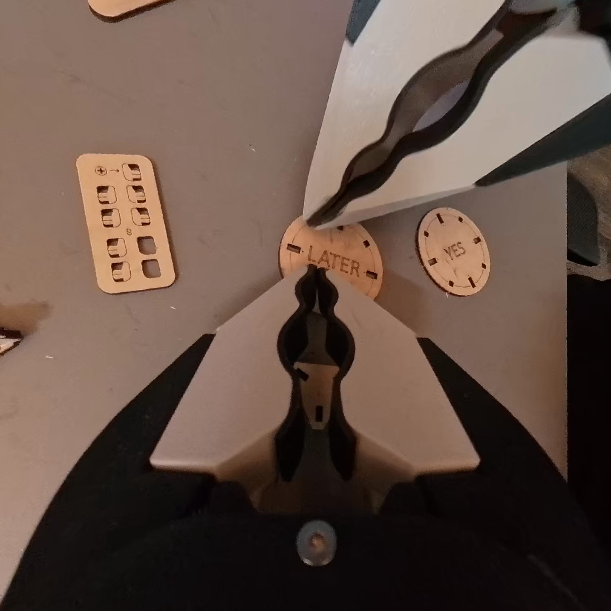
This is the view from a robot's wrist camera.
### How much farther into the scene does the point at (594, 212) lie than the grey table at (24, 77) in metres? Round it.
0.25 metres

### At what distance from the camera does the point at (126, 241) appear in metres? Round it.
0.13 metres

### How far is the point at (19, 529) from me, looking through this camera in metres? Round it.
0.10 metres

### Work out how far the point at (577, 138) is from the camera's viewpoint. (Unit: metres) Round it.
0.09 metres

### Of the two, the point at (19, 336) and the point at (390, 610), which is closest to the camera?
The point at (390, 610)

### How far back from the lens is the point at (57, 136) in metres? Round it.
0.13 metres

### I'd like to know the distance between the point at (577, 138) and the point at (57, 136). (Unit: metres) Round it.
0.17 metres

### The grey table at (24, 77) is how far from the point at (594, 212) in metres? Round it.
0.51 metres

